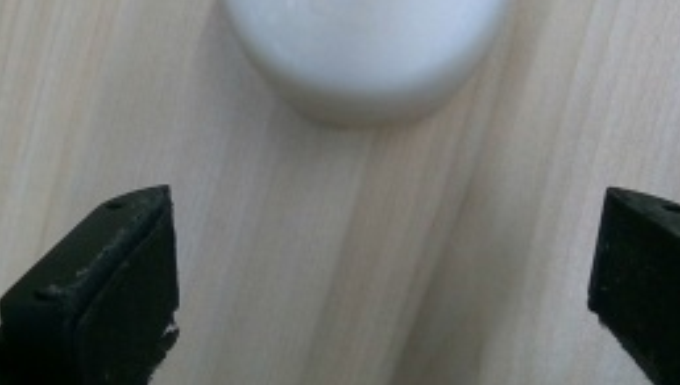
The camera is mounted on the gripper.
**Question:** how far away is the surface at x=254, y=254 from the surface at x=262, y=336
(in centimeters)
**Answer:** Around 2.2 cm.

**Question:** Let me know the depth of the surface at x=80, y=217. (in centimeters)
**Answer:** Around 16.3 cm.

**Question:** checking depth order, the surface at x=117, y=207 or the surface at x=251, y=233 nearer the camera?
**Answer:** The surface at x=117, y=207.

**Question:** In terms of distance to the camera, which is greater: the surface at x=262, y=336 or the surface at x=122, y=344?
**Answer:** The surface at x=262, y=336.

**Question:** please estimate depth for the surface at x=254, y=254
(in centimeters)
**Answer:** Around 15.7 cm.

**Question:** Say the depth of the surface at x=625, y=257. (in centimeters)
**Answer:** Around 8.9 cm.

